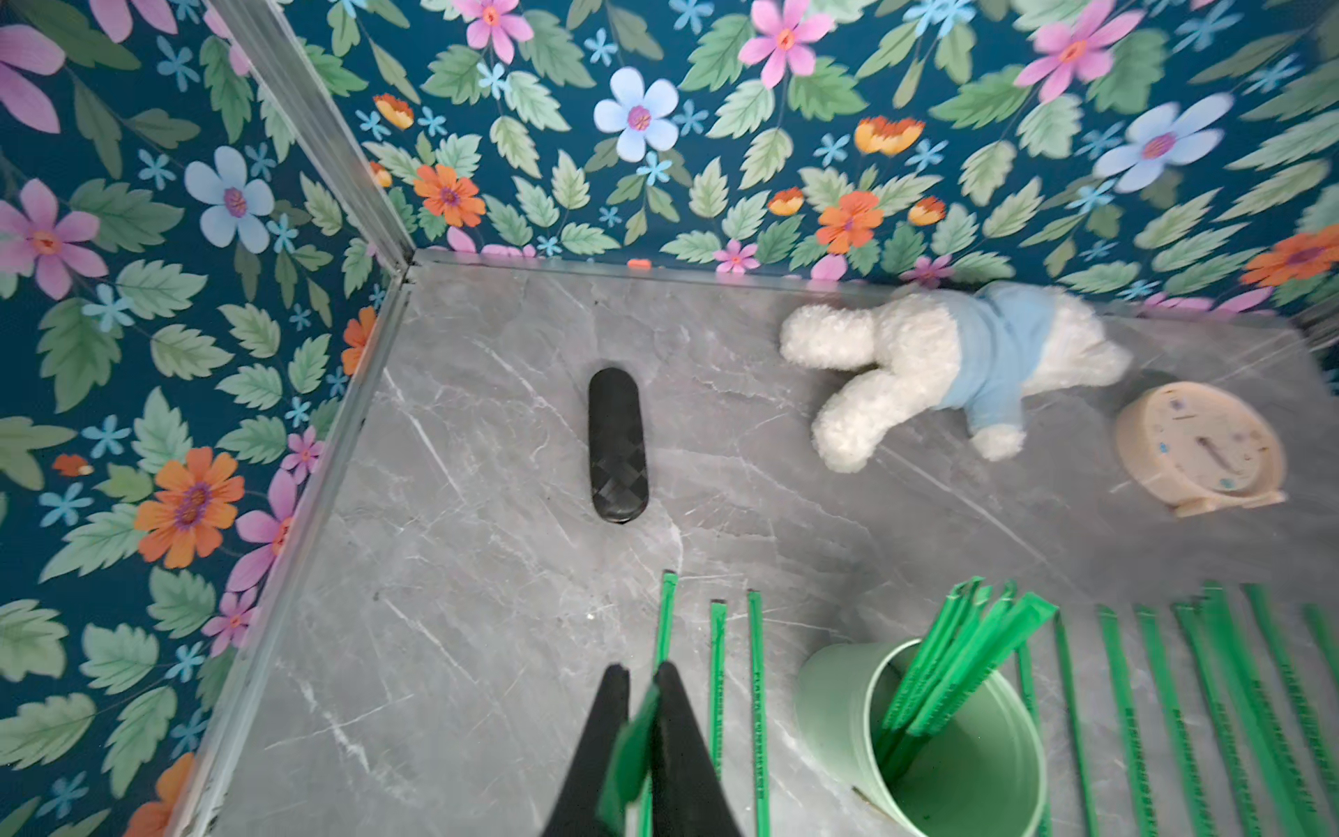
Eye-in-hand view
- How long is it, the black oval case?
- About 6.6 inches.
- How far does the black oval case lie from the point of view of this shot?
- About 19.2 inches.
- How wide is the black oval case where the fingers would close on it?
- About 2.3 inches.
- Estimate the distance between the camera and the beige clock.
- About 18.7 inches.
